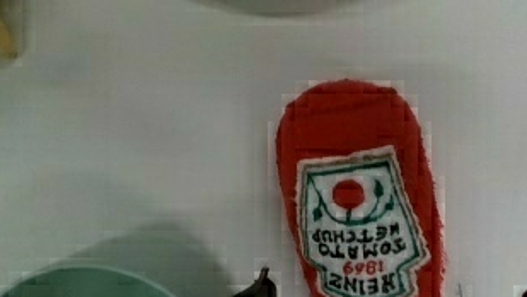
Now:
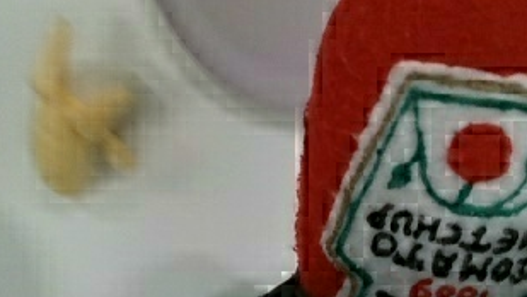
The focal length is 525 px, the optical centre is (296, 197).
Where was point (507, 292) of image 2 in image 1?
moved
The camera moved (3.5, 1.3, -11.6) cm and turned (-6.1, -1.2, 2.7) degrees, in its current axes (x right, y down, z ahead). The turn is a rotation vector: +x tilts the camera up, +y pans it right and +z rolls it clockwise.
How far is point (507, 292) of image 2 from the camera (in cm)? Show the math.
In image 1: it moved, so can't triangulate
Depth ≈ 12.2 cm
